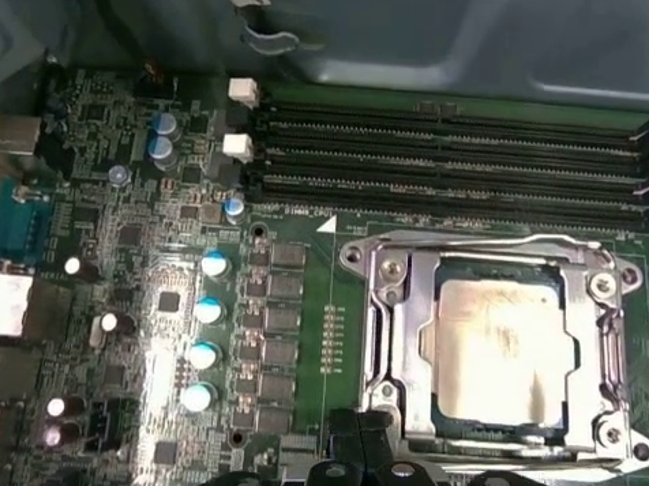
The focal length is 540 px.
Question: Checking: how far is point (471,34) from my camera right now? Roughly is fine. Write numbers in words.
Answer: One hundred sixty-eight millimetres

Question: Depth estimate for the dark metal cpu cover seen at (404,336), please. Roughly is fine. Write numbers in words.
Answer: One hundred seventy-one millimetres

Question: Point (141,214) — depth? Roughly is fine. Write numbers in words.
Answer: One hundred eighty-two millimetres

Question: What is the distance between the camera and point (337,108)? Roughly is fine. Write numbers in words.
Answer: One hundred ninety millimetres

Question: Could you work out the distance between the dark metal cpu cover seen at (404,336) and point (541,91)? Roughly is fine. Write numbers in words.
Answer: One hundred two millimetres

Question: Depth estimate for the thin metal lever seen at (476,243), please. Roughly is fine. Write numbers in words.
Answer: One hundred eighty-one millimetres

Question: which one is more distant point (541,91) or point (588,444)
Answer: Point (541,91)

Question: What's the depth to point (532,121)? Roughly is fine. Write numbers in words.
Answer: One hundred ninety-three millimetres

